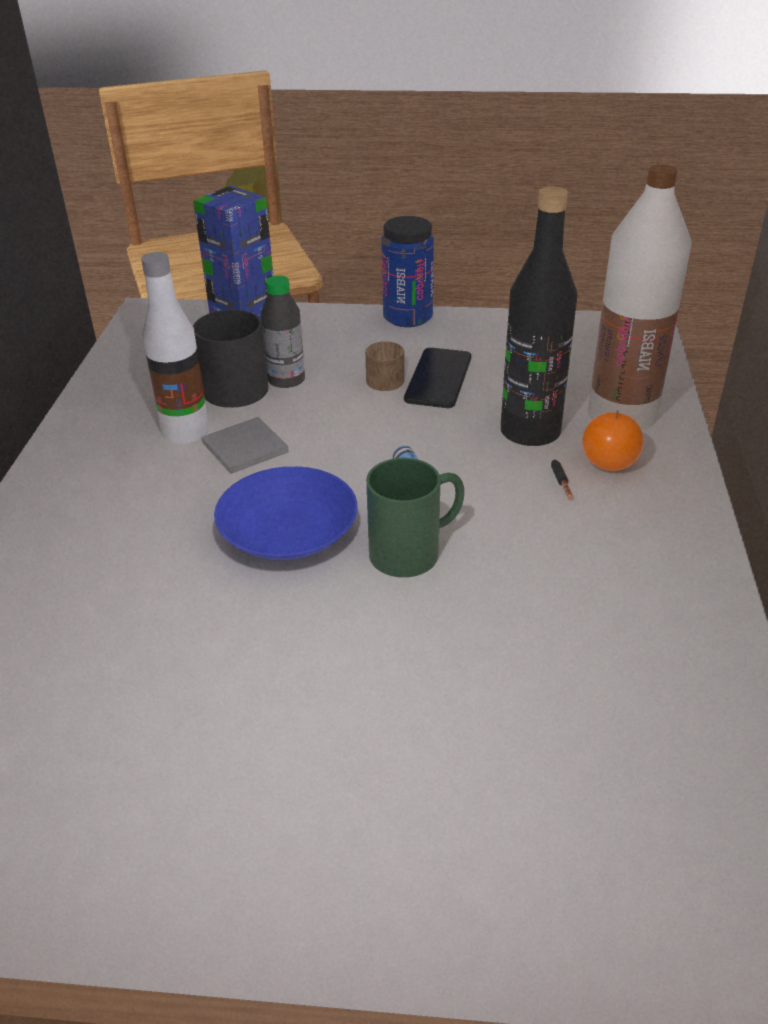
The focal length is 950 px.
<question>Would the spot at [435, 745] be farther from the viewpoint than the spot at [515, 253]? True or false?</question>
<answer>False.</answer>
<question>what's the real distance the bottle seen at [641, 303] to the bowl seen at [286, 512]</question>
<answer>46.6 cm.</answer>
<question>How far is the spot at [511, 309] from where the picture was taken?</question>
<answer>107.6 cm.</answer>
